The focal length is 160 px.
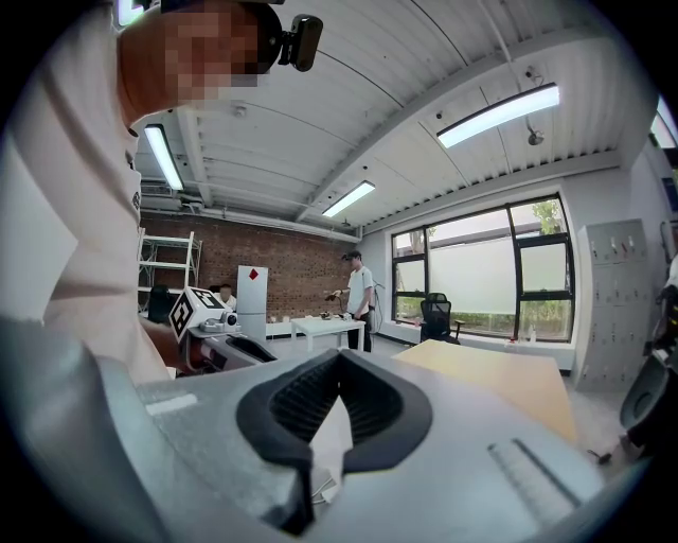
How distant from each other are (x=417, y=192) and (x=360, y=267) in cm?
185.0

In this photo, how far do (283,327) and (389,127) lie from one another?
397.1cm

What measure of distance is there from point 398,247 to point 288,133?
337.7 cm

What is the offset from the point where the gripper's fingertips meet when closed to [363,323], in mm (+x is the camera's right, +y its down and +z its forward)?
(316, 665, 1961)

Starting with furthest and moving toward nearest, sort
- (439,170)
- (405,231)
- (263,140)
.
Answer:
(405,231), (439,170), (263,140)

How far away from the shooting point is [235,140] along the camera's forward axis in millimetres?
1441

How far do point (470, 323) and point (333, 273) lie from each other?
336.0 cm

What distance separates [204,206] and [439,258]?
16.604 feet

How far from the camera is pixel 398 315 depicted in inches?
149.66

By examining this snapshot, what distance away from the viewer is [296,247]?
3785 mm

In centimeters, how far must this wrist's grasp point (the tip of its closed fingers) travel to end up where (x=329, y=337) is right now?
386.5

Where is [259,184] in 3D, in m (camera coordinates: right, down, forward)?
(-1.429, -1.511, 2.427)

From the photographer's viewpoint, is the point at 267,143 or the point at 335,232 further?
the point at 335,232

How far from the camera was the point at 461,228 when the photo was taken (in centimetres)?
269.9

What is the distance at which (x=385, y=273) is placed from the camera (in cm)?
387.7

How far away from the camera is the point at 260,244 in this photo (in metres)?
3.331

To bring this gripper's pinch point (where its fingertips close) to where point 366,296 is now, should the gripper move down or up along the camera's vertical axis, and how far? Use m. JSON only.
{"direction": "down", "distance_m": 0.297}

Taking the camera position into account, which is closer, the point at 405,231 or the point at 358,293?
the point at 358,293

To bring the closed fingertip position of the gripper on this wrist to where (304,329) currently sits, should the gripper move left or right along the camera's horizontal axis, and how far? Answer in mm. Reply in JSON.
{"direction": "left", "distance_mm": 393}

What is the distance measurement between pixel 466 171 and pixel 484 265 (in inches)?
65.14

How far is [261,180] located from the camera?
92.25 inches

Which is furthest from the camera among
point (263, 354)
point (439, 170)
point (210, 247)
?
point (210, 247)

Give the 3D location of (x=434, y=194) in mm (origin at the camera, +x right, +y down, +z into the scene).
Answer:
(1794, -1444, 2632)

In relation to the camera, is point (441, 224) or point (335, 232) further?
point (335, 232)

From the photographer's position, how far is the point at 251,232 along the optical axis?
3237 millimetres

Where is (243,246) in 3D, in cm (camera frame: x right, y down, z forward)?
(-210.3, -51.2, 312.1)

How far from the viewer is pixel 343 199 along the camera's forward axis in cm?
239.1
